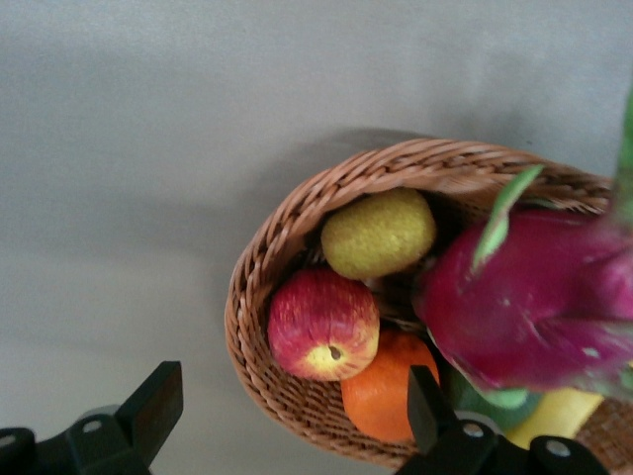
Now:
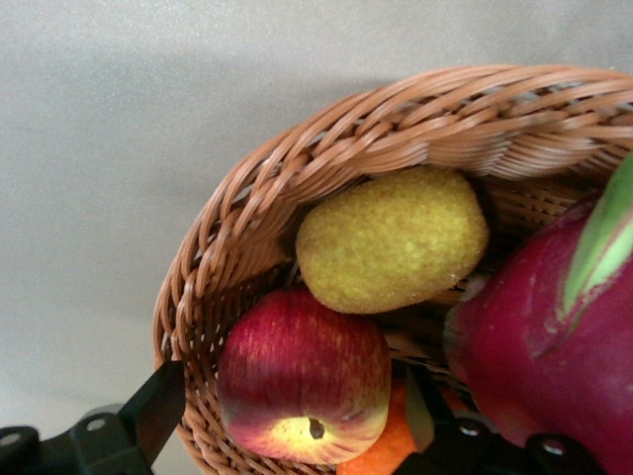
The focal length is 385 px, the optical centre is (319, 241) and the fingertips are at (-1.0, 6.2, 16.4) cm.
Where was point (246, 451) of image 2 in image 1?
[284, 375]
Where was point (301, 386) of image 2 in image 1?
[330, 326]
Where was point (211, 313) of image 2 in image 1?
[265, 283]
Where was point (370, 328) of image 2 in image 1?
[367, 291]
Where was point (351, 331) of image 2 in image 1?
[356, 292]
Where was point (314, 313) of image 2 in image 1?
[333, 282]
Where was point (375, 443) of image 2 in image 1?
[370, 364]
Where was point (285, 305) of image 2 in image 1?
[314, 278]
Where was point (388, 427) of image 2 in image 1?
[378, 354]
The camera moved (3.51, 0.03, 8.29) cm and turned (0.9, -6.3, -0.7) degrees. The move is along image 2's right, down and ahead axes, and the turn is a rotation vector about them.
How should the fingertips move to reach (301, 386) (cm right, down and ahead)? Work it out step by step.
Same point in image 1: (330, 326)
Lens distortion: small
Without the rotation = (330, 326) rotated by (-0.9, 6.3, 0.7) degrees = (372, 334)
Parallax in x = 372 - 301 = 71 px
Pixels from centre = 372 - 319 = 53 px
Depth = (focal length × move right - pixels from centre × move ahead) / parallax = (385 × 3.51 - 53 × 8.29) / 71 = (1351.35 - 439.37) / 71 = 911.98 / 71 = 12.8 cm
Right of the camera = (x - centre x) × depth / focal length = (301 - 319) × 12.8 / 385 = -0.6 cm
Down from the camera = (y - centre y) × depth / focal length = (386 - 241) × 12.8 / 385 = 4.8 cm
From the fingertips = (right, down, depth) - fingertips = (-0.6, 4.8, 12.8) - (-1.0, 6.2, 16.4) = (0.4, -1.4, -3.6) cm
Would closing now pinch that exact spot? maybe
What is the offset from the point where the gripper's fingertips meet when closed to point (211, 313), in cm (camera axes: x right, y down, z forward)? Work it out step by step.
Same point in image 1: (265, 283)
Lens distortion: small
Without the rotation = (265, 283) rotated by (-0.9, 6.3, 0.7) degrees = (307, 288)
Parallax in x = 307 - 211 = 96 px
Pixels from centre = 307 - 319 = -12 px
Depth = (focal length × move right - pixels from centre × move ahead) / parallax = (385 × 3.51 - (-12) × 8.29) / 96 = (1351.35 - (-99.48)) / 96 = 1450.83 / 96 = 15.1 cm
Right of the camera = (x - centre x) × depth / focal length = (211 - 319) × 15.1 / 385 = -4.2 cm
Down from the camera = (y - centre y) × depth / focal length = (313 - 241) × 15.1 / 385 = 2.8 cm
From the fingertips = (right, down, depth) - fingertips = (-4.2, 2.8, 15.1) - (-1.0, 6.2, 16.4) = (-3.2, -3.4, -1.3) cm
Would closing now pinch that exact spot? no
